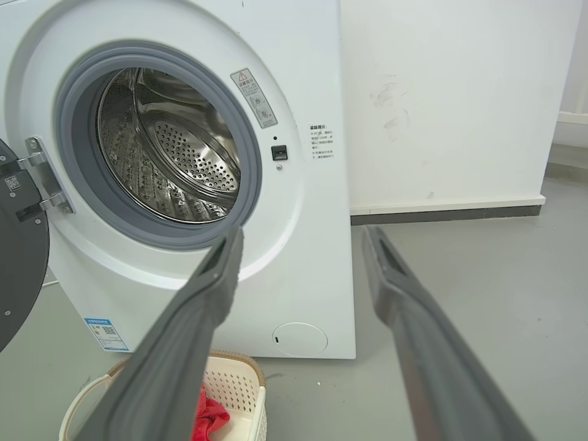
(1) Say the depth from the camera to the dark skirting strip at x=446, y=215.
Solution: 110.1 cm
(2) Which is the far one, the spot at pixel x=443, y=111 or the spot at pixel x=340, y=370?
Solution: the spot at pixel x=443, y=111
